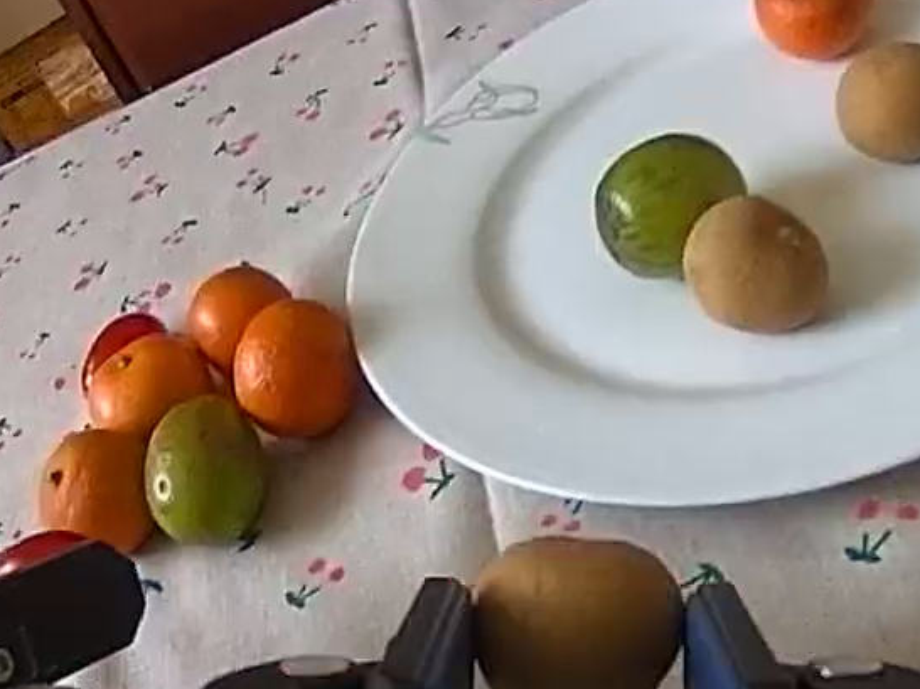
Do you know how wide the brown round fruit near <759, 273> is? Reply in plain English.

Somewhere near 2.9 centimeters.

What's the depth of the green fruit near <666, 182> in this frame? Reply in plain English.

Depth: 25.6 centimeters.

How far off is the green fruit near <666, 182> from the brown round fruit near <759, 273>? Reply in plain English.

~3.2 centimeters

